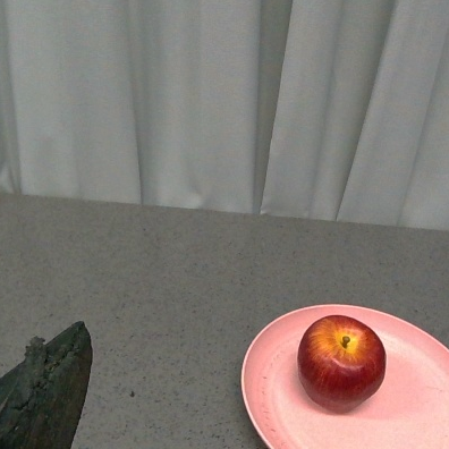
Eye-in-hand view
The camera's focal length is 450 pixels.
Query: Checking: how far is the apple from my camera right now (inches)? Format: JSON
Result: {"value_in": 15.5}
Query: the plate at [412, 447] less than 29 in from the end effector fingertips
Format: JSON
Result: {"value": true}
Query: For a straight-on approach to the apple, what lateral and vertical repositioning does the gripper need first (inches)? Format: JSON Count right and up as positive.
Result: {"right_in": 3.3, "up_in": -8.0}
